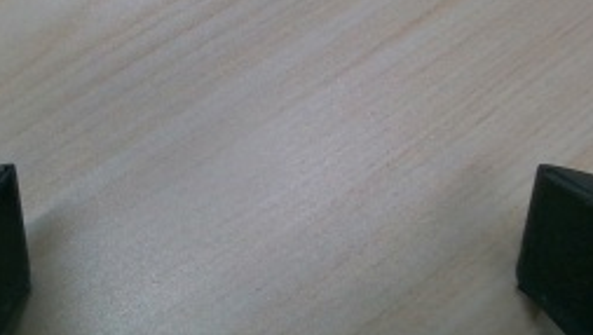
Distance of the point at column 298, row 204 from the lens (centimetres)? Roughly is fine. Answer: That's 11 cm.
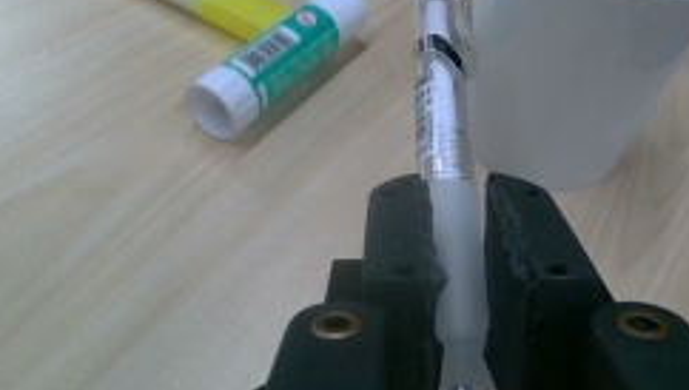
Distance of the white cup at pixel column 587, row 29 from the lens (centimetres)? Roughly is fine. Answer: That's 20 cm.
